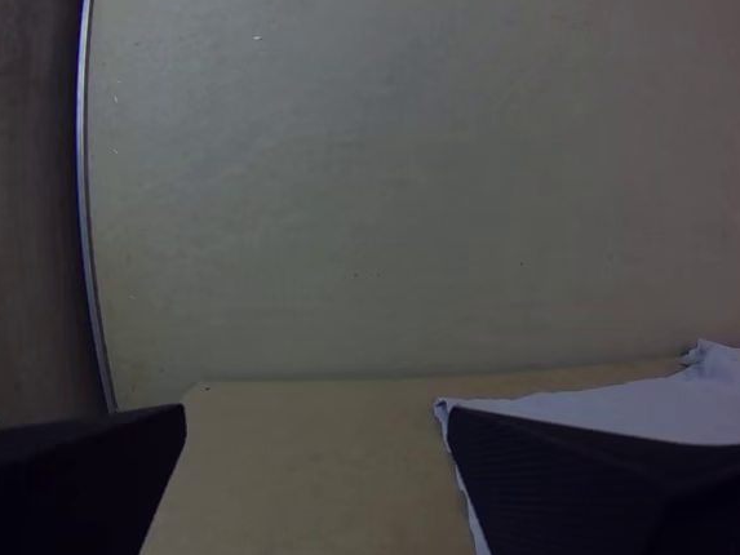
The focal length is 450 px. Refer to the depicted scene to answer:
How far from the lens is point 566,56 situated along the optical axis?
53.1 centimetres

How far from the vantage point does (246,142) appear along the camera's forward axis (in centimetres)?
54.1

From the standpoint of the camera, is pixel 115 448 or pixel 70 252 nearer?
pixel 115 448

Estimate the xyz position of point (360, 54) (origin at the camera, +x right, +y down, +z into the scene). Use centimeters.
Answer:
(-0.5, -29.0, 52.9)

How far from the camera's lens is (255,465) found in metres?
0.337

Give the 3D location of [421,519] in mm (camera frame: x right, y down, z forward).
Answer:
(38, 160, 265)

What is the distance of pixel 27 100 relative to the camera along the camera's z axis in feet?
1.453

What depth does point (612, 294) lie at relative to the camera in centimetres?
57.0

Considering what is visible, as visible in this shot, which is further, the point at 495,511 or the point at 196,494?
the point at 196,494

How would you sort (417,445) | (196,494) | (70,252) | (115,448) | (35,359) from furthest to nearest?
(70,252) > (35,359) > (417,445) > (196,494) > (115,448)

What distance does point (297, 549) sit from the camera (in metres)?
0.236

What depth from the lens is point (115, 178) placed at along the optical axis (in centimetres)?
54.0

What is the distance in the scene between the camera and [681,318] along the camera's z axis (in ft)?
1.878

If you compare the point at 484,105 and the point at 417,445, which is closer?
the point at 417,445

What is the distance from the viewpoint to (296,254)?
22.22 inches

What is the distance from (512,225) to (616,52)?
32.9 centimetres

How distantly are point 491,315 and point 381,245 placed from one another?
171 millimetres

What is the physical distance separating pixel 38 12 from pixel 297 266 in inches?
21.78

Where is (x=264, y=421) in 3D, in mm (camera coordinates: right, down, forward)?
(-105, 145, 425)

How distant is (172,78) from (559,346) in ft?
2.120

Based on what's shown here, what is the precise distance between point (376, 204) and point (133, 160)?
336mm

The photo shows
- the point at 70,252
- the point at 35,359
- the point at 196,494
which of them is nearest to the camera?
the point at 196,494

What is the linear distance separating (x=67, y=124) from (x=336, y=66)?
41.0cm
